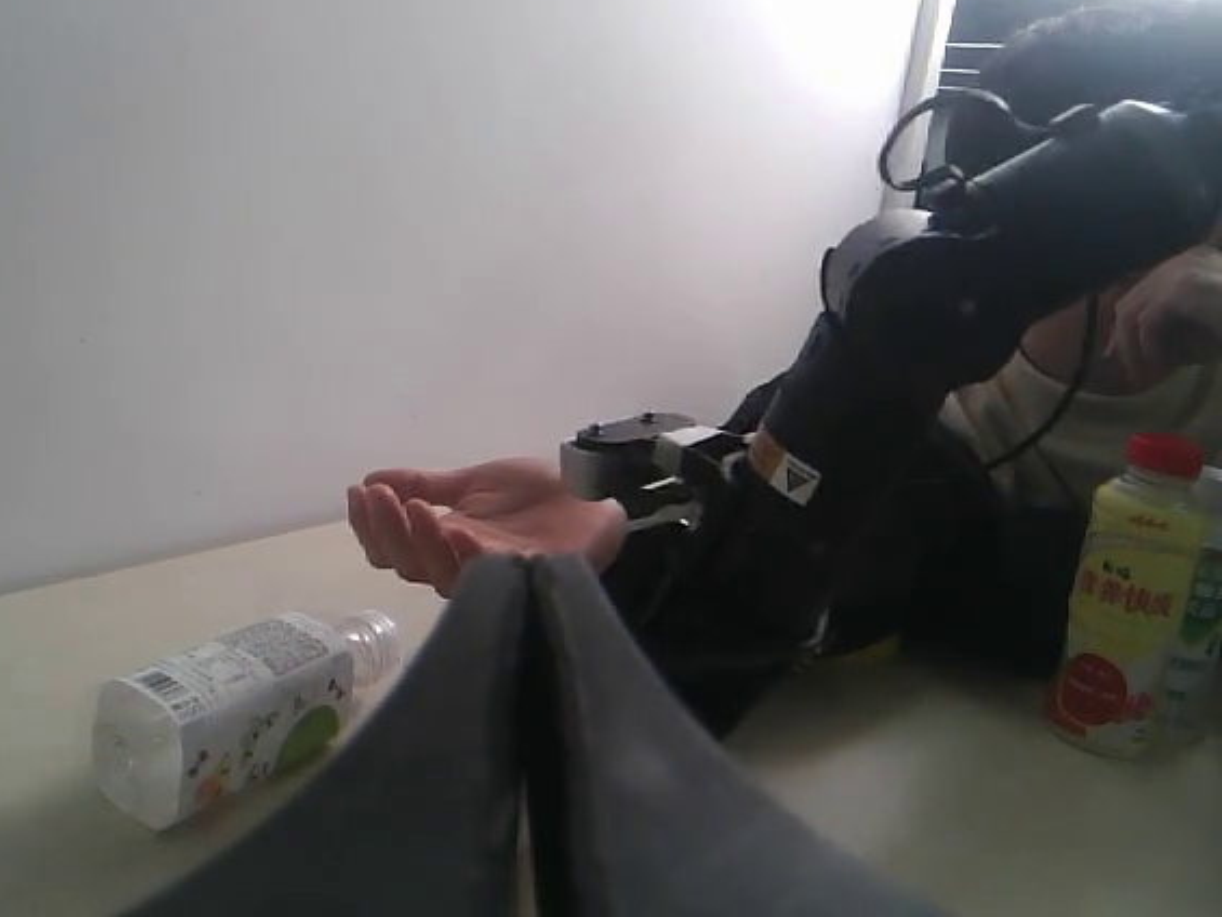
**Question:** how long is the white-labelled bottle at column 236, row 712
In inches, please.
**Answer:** I'd say 6.8 in.

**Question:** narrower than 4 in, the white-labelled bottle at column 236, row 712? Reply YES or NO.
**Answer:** YES

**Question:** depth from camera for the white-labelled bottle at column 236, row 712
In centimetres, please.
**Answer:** I'd say 50.0 cm.

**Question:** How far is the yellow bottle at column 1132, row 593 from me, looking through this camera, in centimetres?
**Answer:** It's roughly 62.2 cm from the lens.

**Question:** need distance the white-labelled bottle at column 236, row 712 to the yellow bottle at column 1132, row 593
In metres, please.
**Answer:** It comes to 0.501 m.

